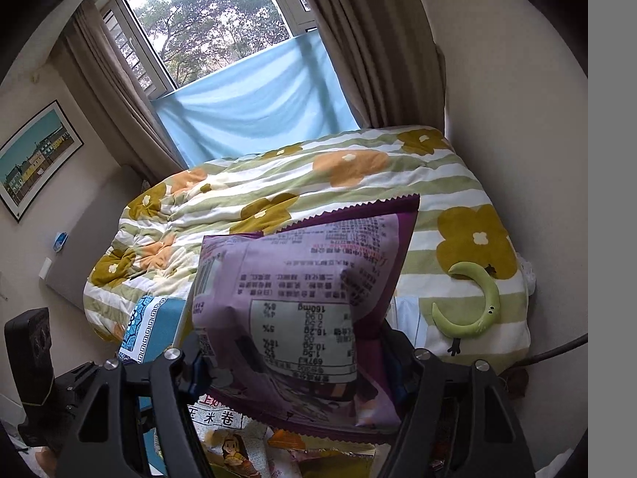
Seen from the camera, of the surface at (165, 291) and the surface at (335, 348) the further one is the surface at (165, 291).
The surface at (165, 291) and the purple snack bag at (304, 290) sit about 93.7 centimetres from each other.
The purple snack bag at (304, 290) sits 6.8 centimetres from the camera.
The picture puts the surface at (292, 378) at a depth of 7.0 centimetres.
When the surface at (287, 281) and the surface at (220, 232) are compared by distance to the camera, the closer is the surface at (287, 281).
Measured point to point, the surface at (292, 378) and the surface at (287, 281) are 3.5 centimetres apart.
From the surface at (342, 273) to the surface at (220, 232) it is 88.6 centimetres.
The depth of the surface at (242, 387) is 8.3 centimetres.
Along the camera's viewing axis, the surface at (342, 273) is 6.8 centimetres out.
